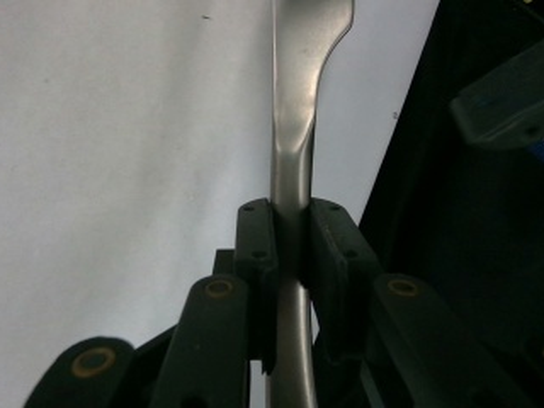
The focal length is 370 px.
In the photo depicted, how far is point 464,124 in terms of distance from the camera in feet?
0.312

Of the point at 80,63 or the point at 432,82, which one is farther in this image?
the point at 432,82

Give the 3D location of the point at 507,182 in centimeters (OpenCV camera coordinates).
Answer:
(13.1, -1.2, 21.0)

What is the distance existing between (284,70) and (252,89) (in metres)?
0.076

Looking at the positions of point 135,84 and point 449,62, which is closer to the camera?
point 135,84

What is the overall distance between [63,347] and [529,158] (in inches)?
9.85

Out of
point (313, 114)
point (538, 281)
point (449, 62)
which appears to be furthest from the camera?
point (449, 62)

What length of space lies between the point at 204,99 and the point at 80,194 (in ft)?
0.204

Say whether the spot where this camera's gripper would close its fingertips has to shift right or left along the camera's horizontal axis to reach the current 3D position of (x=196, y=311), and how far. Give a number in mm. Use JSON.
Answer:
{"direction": "left", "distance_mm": 18}

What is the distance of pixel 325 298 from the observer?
7.7 cm

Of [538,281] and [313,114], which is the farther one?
[538,281]

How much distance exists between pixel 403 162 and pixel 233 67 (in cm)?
11.1

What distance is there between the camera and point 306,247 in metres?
0.091

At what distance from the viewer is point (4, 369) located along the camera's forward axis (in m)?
0.134

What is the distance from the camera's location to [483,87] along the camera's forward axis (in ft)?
0.318

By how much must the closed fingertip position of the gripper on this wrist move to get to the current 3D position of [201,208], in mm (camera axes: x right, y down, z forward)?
(-35, -6, 40)

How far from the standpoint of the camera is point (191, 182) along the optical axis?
0.152m

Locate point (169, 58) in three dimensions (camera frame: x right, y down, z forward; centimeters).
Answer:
(-4.2, -5.9, 14.7)

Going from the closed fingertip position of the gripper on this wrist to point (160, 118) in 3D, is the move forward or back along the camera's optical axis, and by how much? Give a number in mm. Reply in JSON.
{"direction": "forward", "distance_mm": 34}

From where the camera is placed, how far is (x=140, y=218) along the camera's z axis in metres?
0.146

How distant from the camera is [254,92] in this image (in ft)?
0.520

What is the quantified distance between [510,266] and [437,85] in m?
0.109

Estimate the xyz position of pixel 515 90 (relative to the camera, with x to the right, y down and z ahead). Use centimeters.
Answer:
(5.8, -2.7, 8.9)

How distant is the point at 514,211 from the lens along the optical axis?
0.208 meters

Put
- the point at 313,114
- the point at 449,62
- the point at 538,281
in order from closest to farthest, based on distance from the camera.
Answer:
the point at 313,114, the point at 538,281, the point at 449,62

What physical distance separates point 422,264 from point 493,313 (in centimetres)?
4.5

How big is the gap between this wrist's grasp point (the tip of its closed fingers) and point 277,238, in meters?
0.024
